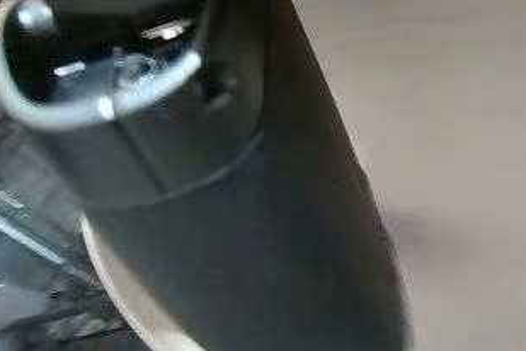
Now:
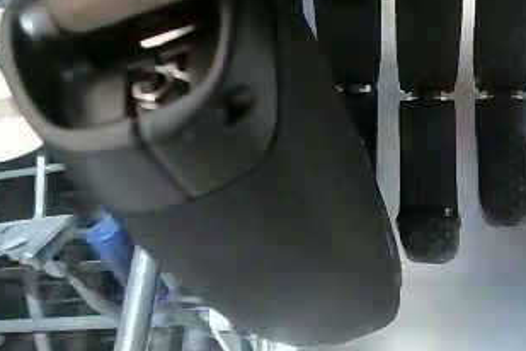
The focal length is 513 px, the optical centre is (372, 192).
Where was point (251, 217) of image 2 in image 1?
on the gripper
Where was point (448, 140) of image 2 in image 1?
moved
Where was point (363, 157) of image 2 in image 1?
on the gripper
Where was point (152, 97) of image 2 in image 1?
moved
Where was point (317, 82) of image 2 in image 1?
on the gripper
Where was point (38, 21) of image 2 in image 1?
on the gripper
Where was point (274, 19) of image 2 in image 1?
on the gripper
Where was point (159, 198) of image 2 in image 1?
on the gripper
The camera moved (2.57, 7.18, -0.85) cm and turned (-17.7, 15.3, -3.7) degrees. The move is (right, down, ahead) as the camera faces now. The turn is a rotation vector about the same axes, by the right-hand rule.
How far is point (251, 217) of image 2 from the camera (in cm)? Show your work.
In image 1: it moves with the camera, so can't triangulate
Estimated depth ≈ 6.6 cm
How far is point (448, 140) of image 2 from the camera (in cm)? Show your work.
In image 1: it moved, so can't triangulate
Estimated depth ≈ 13.9 cm
